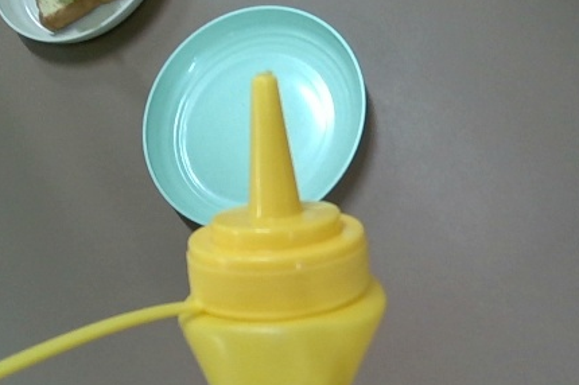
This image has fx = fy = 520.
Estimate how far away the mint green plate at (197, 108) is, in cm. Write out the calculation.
True size ~ 19.8 cm
Edges: (143, 133), (364, 86)
Size in the image = sqrt((364 - 143)**2 + (133 - 86)**2) = 226 px
Distance = focal length * true size / size in the image = 520 * 19.8 / 226 = 45.6 cm
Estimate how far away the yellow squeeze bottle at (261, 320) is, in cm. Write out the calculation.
True size ~ 3.6 cm
Edges: (190, 296), (362, 354)
Size in the image = sqrt((362 - 190)**2 + (354 - 296)**2) = 182 px
Distance = focal length * true size / size in the image = 520 * 3.6 / 182 = 10.3 cm
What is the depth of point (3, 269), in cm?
49.5
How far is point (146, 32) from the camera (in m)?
0.502
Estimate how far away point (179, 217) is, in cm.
46.0
